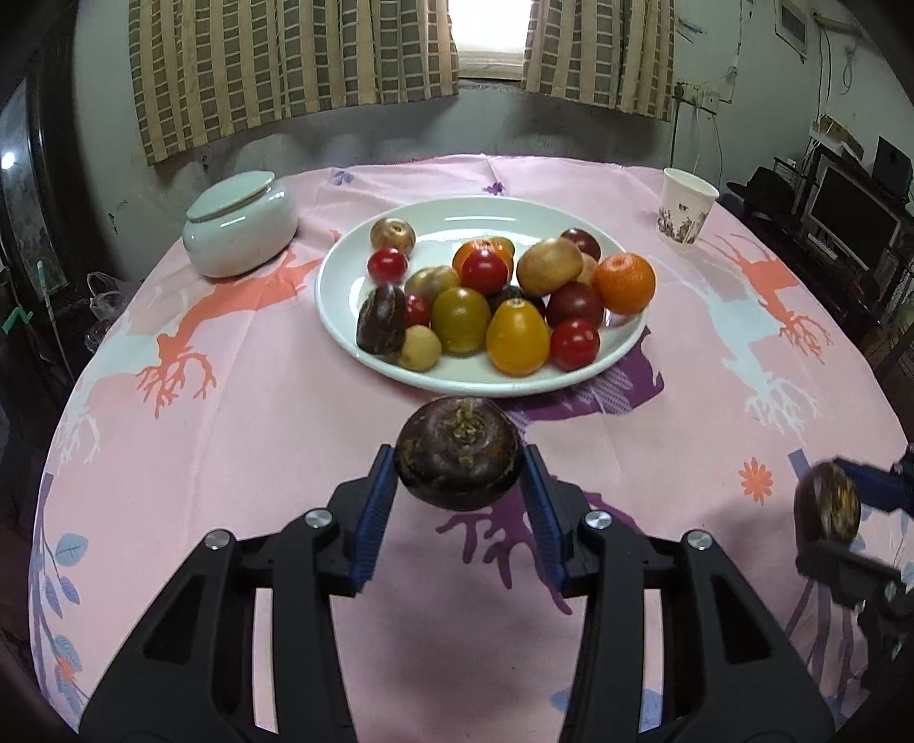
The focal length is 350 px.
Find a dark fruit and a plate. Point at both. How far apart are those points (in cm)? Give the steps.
Dark fruit: pixel (458, 454), depth ≈ 11.0 cm
Plate: pixel (341, 275), depth ≈ 26.7 cm
Gap across the image ≈ 13.7 cm
Depth gap = 26.7 - 11.0 = 15.7 cm
Distance = √(gap across the image² + depth gap²) = √(13.7² + 15.7²) = 20.8 cm
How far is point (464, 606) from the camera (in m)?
0.133
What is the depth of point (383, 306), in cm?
18.8
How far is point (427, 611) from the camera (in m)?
0.132
